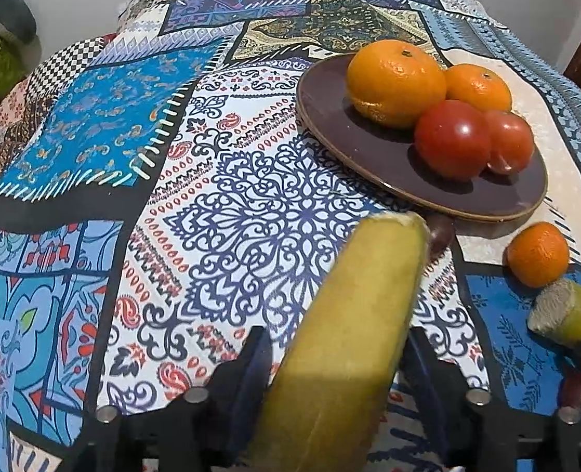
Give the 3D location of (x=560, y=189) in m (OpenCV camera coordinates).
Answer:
(0.218, -0.042, 0.190)

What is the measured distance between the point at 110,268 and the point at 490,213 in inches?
7.98

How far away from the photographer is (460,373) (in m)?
0.078

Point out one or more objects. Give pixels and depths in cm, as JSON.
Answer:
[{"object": "brown plate", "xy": [328, 101], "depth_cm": 20.8}, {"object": "yellow-green sugarcane stick", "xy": [354, 314], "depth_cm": 9.8}, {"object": "patchwork tablecloth", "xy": [79, 127], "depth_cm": 21.8}]

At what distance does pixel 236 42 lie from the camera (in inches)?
12.15

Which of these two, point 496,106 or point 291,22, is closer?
point 496,106

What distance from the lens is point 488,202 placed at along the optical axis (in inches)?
6.59

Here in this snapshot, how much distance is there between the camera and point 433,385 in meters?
0.076

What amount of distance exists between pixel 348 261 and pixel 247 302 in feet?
0.153

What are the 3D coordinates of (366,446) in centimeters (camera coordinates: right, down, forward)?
(2.1, 6.3, 7.9)

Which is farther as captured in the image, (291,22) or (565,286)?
(291,22)

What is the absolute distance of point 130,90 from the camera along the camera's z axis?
256 millimetres

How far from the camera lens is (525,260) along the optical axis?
0.133 metres

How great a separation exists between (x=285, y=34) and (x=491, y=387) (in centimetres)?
36.6

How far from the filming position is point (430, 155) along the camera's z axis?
164mm

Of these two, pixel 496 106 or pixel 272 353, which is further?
pixel 496 106

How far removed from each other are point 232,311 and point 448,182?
14.7cm

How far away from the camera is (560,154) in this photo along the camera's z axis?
0.208 meters
